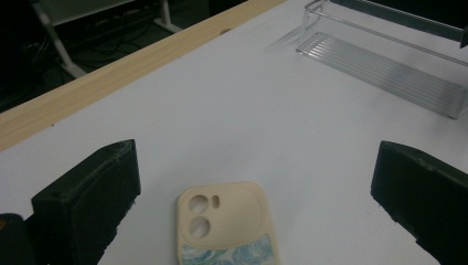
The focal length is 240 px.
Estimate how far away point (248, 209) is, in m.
0.225
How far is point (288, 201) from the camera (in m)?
0.239
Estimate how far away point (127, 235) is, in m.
0.211
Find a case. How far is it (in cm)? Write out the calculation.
Position in the image: (227, 224)
Edge pixels: (177, 223), (270, 223)
Apparent size = 270 - 177 = 93 px
True size ≈ 8.4 cm
Depth = focal length · true size / apparent size = 240 · 8.4 / 93 = 21.7 cm
